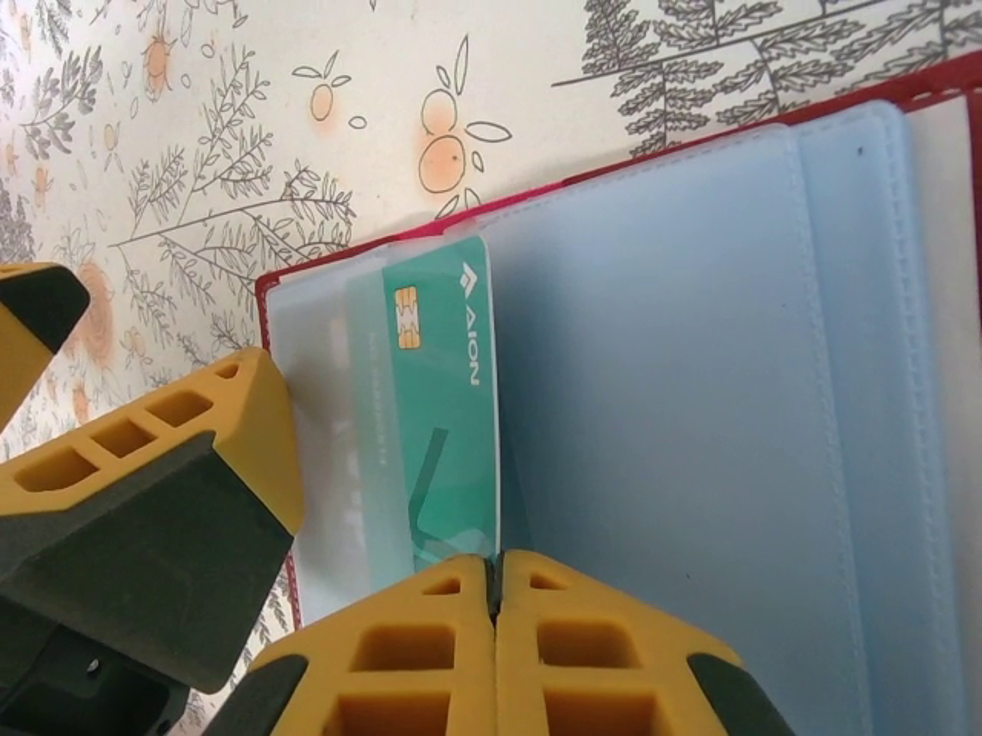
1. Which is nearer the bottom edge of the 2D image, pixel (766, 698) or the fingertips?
Pixel (766, 698).
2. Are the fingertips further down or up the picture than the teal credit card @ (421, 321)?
Down.
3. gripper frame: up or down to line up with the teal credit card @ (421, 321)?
Up.
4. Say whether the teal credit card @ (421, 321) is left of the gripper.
Yes.
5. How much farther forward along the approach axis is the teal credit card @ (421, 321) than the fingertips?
3.2 centimeters.
